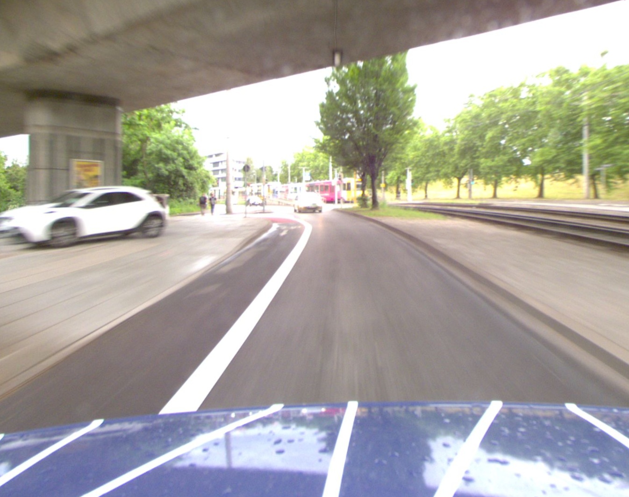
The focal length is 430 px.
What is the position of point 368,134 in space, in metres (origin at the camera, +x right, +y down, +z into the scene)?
(3.48, -7.13, 25.72)

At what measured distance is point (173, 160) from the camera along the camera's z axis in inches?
1665

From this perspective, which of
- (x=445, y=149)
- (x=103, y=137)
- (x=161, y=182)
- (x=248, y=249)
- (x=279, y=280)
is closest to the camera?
(x=279, y=280)

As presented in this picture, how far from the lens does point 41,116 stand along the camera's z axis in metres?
19.9

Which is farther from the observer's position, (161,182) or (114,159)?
(161,182)

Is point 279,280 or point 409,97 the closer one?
point 279,280

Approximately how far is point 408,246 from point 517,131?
44.6 meters

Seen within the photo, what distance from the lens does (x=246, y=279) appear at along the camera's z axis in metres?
8.20

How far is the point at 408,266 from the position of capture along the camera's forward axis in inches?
343

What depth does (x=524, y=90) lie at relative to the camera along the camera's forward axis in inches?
1911

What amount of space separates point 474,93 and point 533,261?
6035 cm

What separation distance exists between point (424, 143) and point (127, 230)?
206ft

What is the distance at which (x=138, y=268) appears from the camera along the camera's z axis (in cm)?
909

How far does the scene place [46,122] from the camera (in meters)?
19.9

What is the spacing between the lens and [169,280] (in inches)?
320

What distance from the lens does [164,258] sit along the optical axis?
403 inches

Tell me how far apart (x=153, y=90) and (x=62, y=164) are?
542 cm

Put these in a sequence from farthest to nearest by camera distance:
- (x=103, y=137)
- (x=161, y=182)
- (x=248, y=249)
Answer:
1. (x=161, y=182)
2. (x=103, y=137)
3. (x=248, y=249)

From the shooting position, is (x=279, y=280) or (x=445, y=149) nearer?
(x=279, y=280)

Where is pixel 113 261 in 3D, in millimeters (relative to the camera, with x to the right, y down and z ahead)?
(-4357, 218, 9973)

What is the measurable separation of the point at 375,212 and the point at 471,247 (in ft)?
43.9

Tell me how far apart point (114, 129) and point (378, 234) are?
638 inches

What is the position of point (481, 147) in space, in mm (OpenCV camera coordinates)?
(21746, -12936, 52073)
